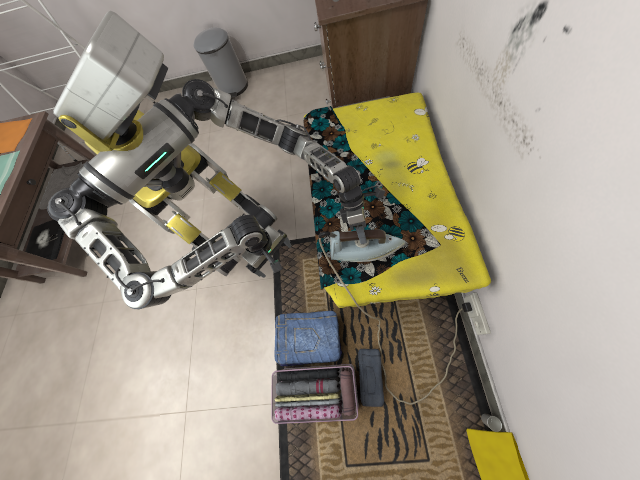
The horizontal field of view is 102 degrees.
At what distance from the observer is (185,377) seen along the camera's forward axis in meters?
1.31

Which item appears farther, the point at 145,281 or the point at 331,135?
the point at 331,135

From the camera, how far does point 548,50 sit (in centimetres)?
55.8

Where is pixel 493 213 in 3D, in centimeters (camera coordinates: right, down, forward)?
(57.3, -8.7, 85.5)

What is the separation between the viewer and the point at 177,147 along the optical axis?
0.74m

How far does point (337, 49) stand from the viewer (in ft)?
3.90

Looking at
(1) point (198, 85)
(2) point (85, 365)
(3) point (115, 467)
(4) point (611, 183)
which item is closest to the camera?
(4) point (611, 183)

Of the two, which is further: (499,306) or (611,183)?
(499,306)

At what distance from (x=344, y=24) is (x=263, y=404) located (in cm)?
172.4

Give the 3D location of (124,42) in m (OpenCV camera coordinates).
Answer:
(-0.350, -0.354, 0.464)

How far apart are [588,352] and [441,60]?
1.09 m

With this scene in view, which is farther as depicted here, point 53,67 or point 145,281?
point 53,67

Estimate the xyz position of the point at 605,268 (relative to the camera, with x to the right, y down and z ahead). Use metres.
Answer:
(0.560, 0.056, 0.508)

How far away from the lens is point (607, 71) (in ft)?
1.48

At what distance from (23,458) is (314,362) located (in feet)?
5.05

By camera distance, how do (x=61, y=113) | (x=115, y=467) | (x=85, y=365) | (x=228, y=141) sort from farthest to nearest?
(x=228, y=141), (x=85, y=365), (x=115, y=467), (x=61, y=113)

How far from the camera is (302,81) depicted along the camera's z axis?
2.01 meters

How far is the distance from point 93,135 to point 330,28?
101.6cm

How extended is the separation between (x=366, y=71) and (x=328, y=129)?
36.6 centimetres

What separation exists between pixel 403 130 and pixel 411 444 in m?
1.35

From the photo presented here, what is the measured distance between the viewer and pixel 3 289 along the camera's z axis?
1689mm

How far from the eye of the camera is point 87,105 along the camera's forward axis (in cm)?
52.4

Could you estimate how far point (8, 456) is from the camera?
50.87 inches
